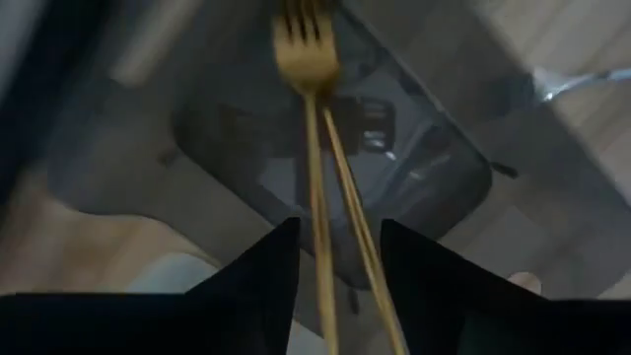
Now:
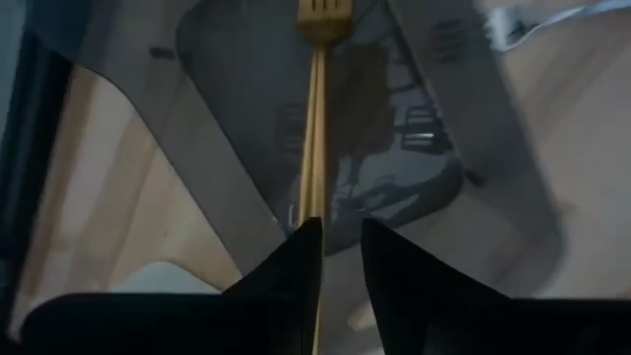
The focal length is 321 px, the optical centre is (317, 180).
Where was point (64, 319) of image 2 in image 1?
on the gripper
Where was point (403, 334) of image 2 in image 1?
on the gripper
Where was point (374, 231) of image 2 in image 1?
on the gripper
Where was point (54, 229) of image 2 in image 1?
[51, 210]
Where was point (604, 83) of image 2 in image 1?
out of view
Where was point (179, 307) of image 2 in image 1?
on the gripper
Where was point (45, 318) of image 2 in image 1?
on the gripper
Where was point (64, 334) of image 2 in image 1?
on the gripper
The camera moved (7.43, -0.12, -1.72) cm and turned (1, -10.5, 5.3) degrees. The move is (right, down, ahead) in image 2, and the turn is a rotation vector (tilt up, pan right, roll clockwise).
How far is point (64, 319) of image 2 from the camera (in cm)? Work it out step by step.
Match in image 1: it moves with the camera, so can't triangulate
Depth ≈ 3.4 cm
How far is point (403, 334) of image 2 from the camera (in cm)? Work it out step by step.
Match in image 1: it moves with the camera, so can't triangulate
Depth ≈ 7.1 cm
